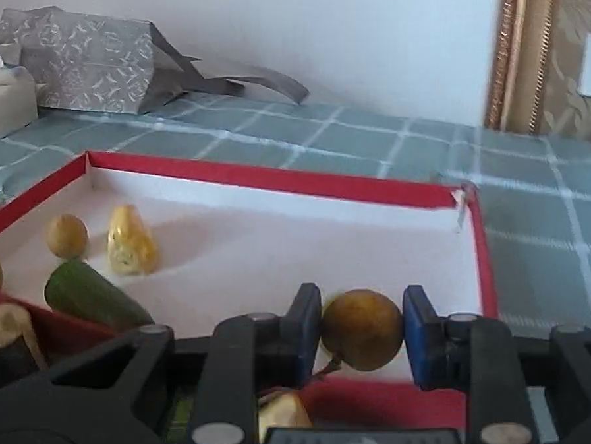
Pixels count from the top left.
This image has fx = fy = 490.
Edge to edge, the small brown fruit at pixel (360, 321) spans 22 mm.
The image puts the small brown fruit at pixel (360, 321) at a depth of 121 mm.
